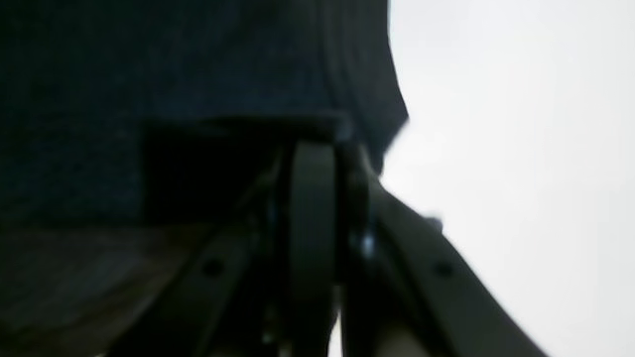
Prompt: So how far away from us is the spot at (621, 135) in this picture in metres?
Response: Approximately 0.238 metres.

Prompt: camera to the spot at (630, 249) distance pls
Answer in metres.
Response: Close to 0.255 metres.

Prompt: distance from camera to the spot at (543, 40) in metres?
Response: I'd say 0.220 metres.

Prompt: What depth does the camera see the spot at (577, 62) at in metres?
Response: 0.225 metres from the camera.

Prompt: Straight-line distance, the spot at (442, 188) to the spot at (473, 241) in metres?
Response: 0.030 metres or so.

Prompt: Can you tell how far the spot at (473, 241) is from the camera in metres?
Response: It's about 0.237 metres away.

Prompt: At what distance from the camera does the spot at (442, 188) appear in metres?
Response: 0.227 metres.

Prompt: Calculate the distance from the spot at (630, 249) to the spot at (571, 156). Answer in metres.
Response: Best guess: 0.062 metres.

